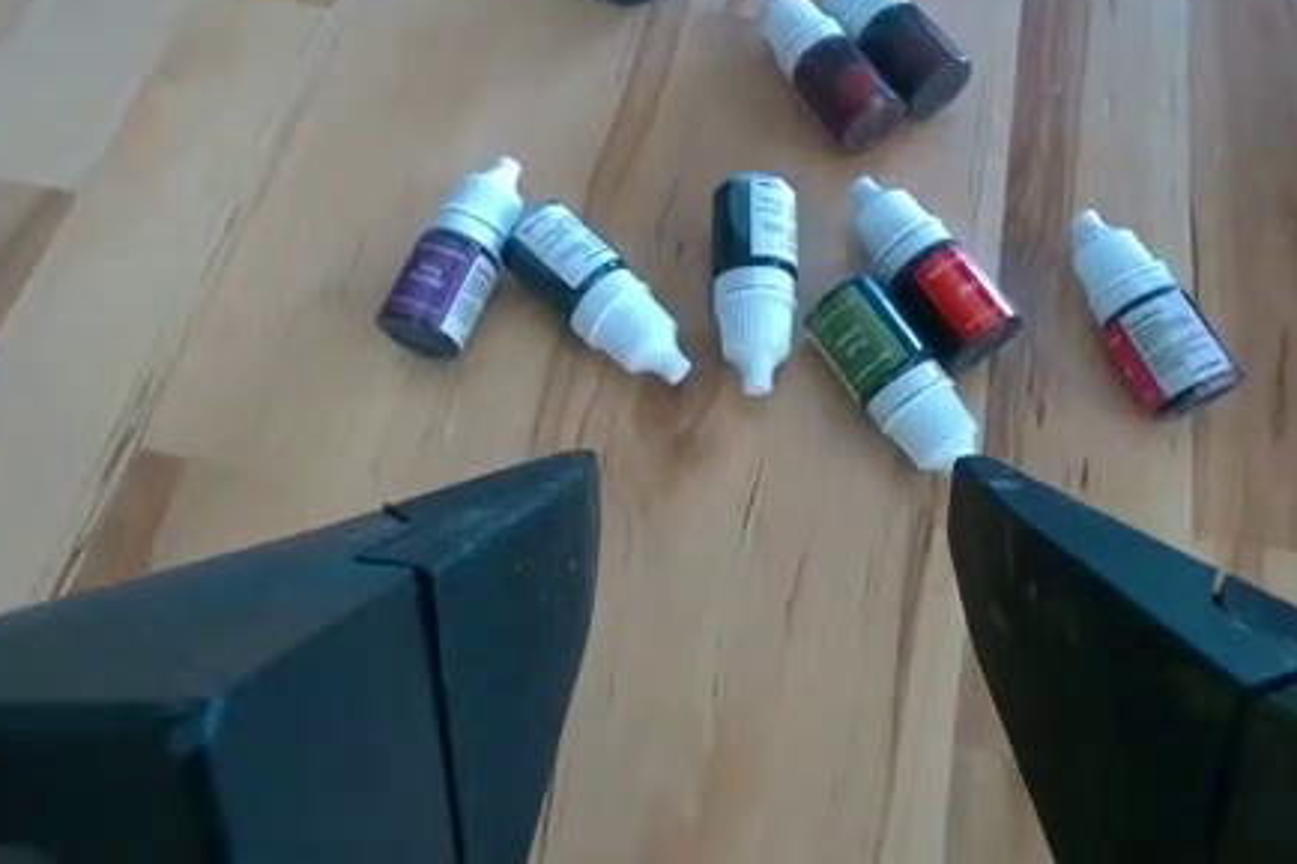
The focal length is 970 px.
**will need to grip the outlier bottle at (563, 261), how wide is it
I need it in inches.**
Approximately 0.7 inches.

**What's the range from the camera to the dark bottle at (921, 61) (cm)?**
Approximately 23.3 centimeters.

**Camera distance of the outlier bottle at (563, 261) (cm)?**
Approximately 20.5 centimeters.

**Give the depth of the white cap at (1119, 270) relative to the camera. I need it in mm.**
Approximately 208 millimeters.

